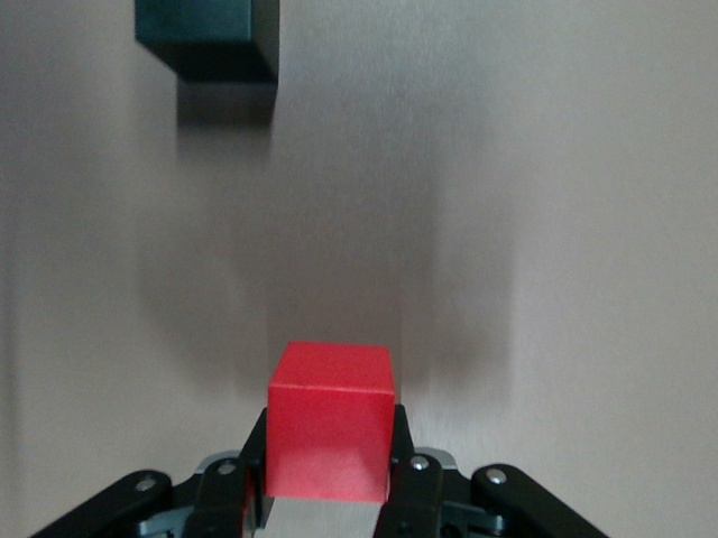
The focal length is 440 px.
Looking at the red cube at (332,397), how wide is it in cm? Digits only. 3.3
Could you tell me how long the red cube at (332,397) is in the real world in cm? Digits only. 4.8
